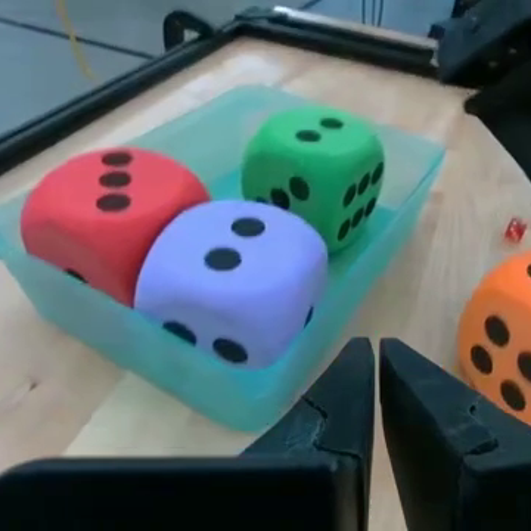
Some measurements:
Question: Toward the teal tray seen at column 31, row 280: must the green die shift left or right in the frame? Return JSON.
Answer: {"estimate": "left"}

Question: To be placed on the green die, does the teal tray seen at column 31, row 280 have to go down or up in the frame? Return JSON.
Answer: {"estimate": "up"}

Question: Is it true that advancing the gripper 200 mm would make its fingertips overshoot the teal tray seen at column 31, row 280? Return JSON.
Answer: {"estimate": true}

